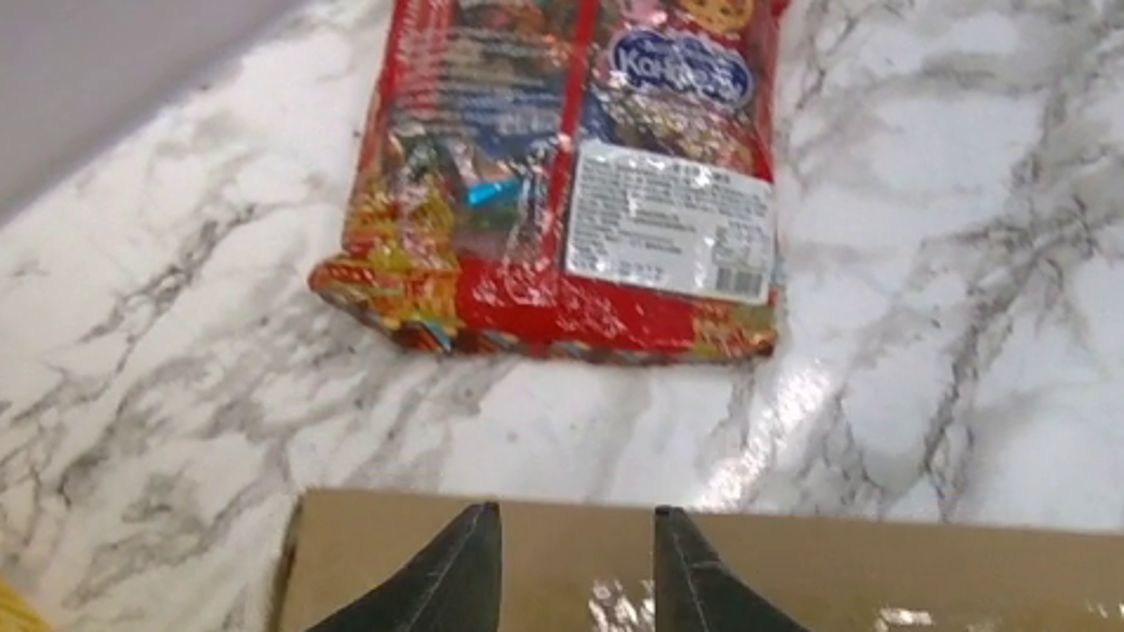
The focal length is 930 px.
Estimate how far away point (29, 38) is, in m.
0.394
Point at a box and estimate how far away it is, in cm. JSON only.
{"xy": [924, 602], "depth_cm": 21.7}
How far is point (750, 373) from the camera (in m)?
0.438
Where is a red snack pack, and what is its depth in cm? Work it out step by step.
Location: (564, 189)
Opposite edges: (369, 121), (768, 153)
Size in pixels = sqrt((768 - 369)^2 + (153 - 121)^2) = 400 px
Physical size ≈ 19.1 cm
Depth = focal length * physical size / size in pixels = 930 * 19.1 / 400 = 44.4 cm
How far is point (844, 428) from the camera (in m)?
0.432
